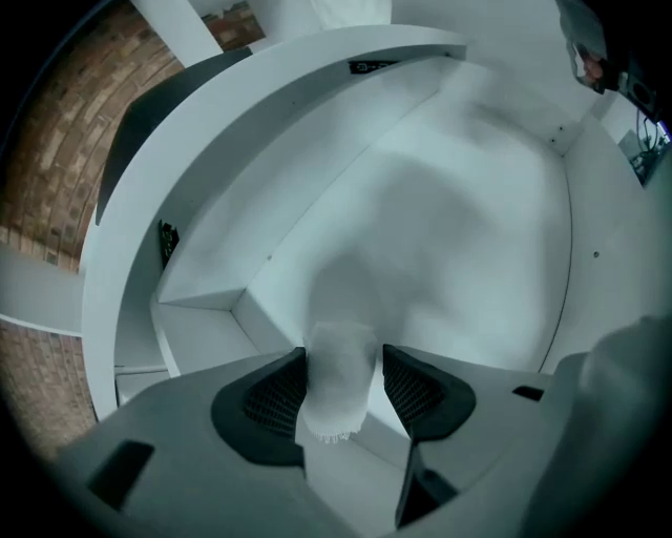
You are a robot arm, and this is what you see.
How far does the bare white drawer floor at pixel (462, 231) lie from the point of view of this shot?
A. 23.7 centimetres B. 11.5 centimetres
Answer:
B. 11.5 centimetres
What's the depth to the surface at (254, 172)?
A. 71.6 centimetres B. 35.3 centimetres C. 8.6 centimetres D. 17.4 centimetres
Answer:
C. 8.6 centimetres
What distance separates the surface at (321, 388) from the surface at (254, 172)?
A. 14.6 centimetres B. 30.5 centimetres C. 44.0 centimetres D. 21.1 centimetres
Answer:
A. 14.6 centimetres
Camera distance of the surface at (399, 315)?
A. 32.8 centimetres B. 11.6 centimetres C. 19.5 centimetres
Answer:
B. 11.6 centimetres
The surface at (373, 284) and the surface at (321, 388): which is further from the camera?
A. the surface at (321, 388) B. the surface at (373, 284)
Answer:
B. the surface at (373, 284)
Let me check the distance from the bare white drawer floor at pixel (462, 231) to the surface at (399, 315).
A. 9.0 centimetres B. 25.9 centimetres C. 15.3 centimetres D. 44.0 centimetres
Answer:
A. 9.0 centimetres
What's the as-the-crow-flies distance from the surface at (475, 182) to the surface at (373, 284)?
A. 30.3 centimetres B. 14.7 centimetres
Answer:
B. 14.7 centimetres
What distance separates the surface at (427, 262) from the surface at (399, 213)?
A. 14.6 centimetres B. 8.5 centimetres C. 4.9 centimetres
Answer:
C. 4.9 centimetres
